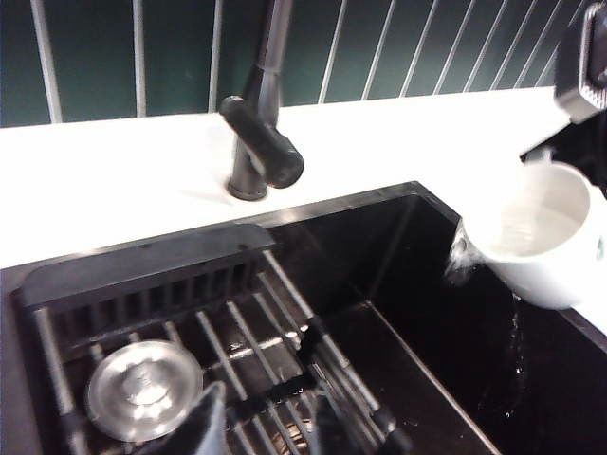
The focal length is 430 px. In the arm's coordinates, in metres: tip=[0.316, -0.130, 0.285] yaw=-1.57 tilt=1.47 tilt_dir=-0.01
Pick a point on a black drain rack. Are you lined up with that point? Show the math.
Black drain rack: at (172, 303)
Spot straight below the gripper: below the picture
Gap right in the picture ≈ -0.092 m
Gap up in the picture ≈ 0.233 m
Picture right, in the arm's axes = (cos(yaw), sin(yaw)) = (cos(-1.57), sin(-1.57)) = (0.001, -1.000)
Picture up, in the arm's axes = (-sin(yaw), cos(yaw)) = (1.000, 0.001)
Move = gap right × picture right + gap up × picture up = -0.092 × (0.001, -1.000) + 0.233 × (1.000, 0.001) = (0.233, 0.092) m
New position = tip + move = (0.316, -0.130) + (0.233, 0.092) = (0.549, -0.038) m
Distance to move = √(0.233² + 0.092²) = 0.251 m
Lined up (within 0.02 m)? 0.251 ≥ 0.02, so no
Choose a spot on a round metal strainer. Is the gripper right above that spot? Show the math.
Round metal strainer: at (143, 389)
Spot straight below the gripper: below the picture
Gap right in the picture ≈ -0.091 m
Gap up in the picture ≈ 0.151 m
Picture right, in the arm's axes = (cos(yaw), sin(yaw)) = (cos(-1.57), sin(-1.57)) = (0.001, -1.000)
Picture up, in the arm's axes = (-sin(yaw), cos(yaw)) = (1.000, 0.001)
Move = gap right × picture right + gap up × picture up = -0.091 × (0.001, -1.000) + 0.151 × (1.000, 0.001) = (0.151, 0.091) m
New position = tip + move = (0.316, -0.130) + (0.151, 0.091) = (0.467, -0.039) m
Distance to move = √(0.151² + 0.091²) = 0.176 m
Lined up (within 0.02 m)? 0.176 ≥ 0.02, so no
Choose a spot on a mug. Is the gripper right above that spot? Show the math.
Mug: at (536, 238)
Spot straight below the gripper: below the picture
Gap right in the picture ≈ 0.191 m
Gap up in the picture ≈ 0.213 m
Picture right, in the arm's axes = (cos(yaw), sin(yaw)) = (cos(-1.57), sin(-1.57)) = (0.001, -1.000)
Picture up, in the arm's axes = (-sin(yaw), cos(yaw)) = (1.000, 0.001)
Move = gap right × picture right + gap up × picture up = 0.191 × (0.001, -1.000) + 0.213 × (1.000, 0.001) = (0.213, -0.191) m
New position = tip + move = (0.316, -0.130) + (0.213, -0.191) = (0.529, -0.321) m
Distance to move = √(0.213² + (-0.191)²) = 0.286 m
Lined up (within 0.02 m)? 0.286 ≥ 0.02, so no
